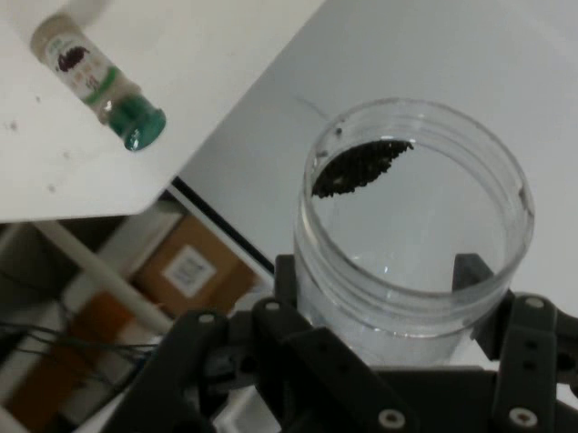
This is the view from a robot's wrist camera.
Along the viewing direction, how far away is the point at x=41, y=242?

1278mm.

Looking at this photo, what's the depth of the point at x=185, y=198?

1069mm.

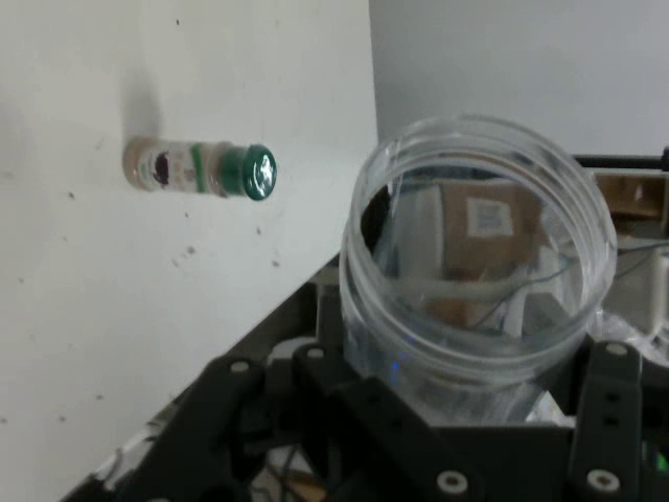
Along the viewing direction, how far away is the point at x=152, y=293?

481mm.

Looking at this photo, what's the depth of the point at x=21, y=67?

369mm.

